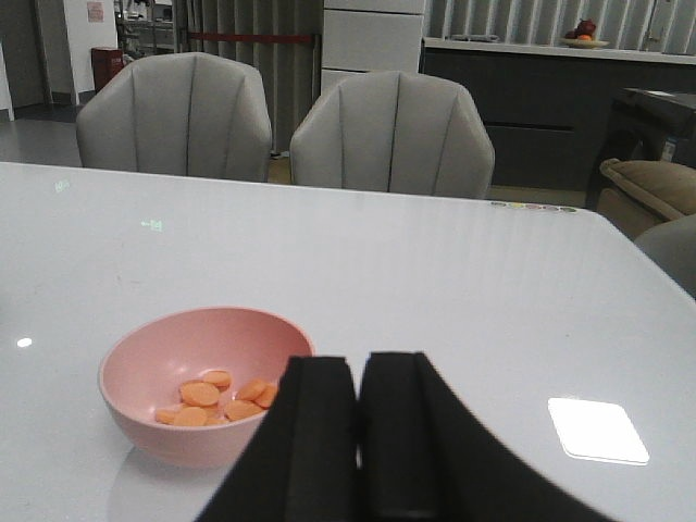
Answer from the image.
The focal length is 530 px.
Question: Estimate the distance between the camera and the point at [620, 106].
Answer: 200 centimeters

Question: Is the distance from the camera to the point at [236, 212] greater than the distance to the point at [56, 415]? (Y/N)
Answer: Y

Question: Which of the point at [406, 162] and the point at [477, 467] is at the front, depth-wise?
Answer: the point at [477, 467]

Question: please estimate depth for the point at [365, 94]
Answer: 131 centimeters

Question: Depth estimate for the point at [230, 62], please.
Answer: 138 centimeters

